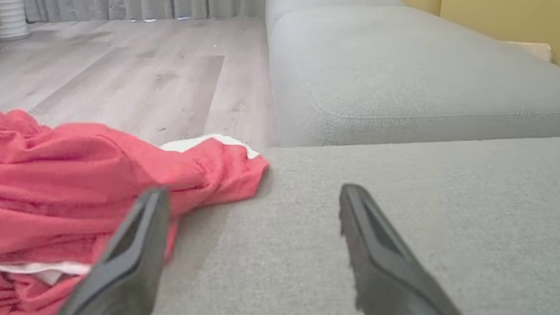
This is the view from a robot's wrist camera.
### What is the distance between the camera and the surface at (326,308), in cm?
27.0 cm

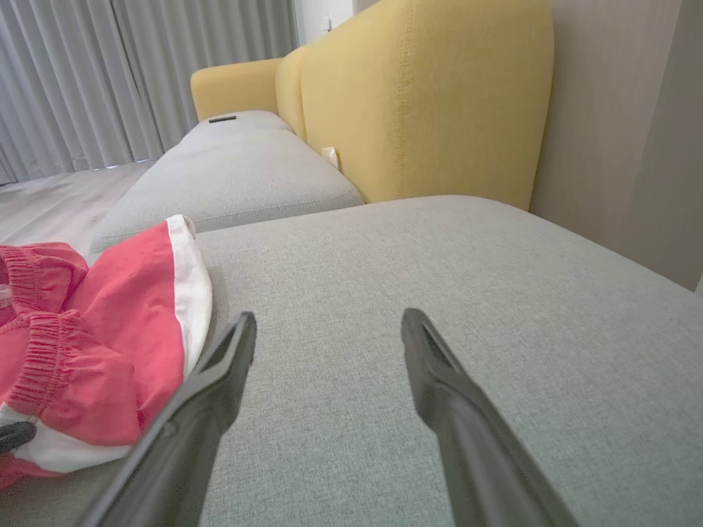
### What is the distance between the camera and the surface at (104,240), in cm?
64.0 cm

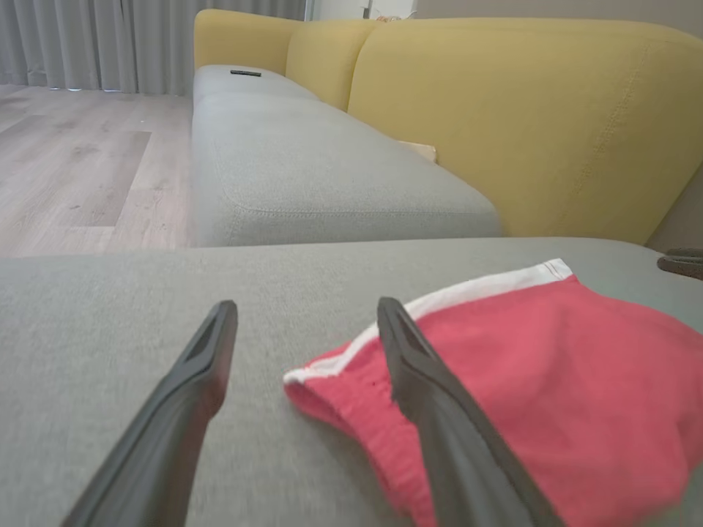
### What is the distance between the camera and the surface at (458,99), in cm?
94.0 cm

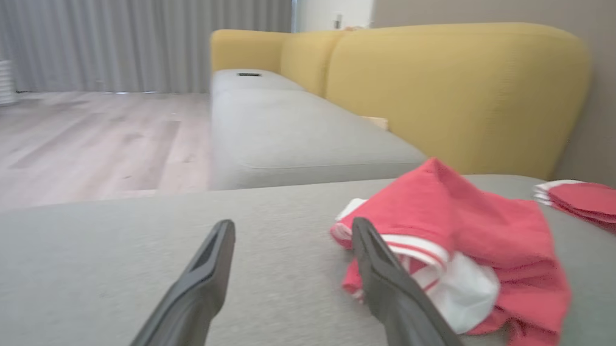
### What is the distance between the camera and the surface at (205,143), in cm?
189.9 cm

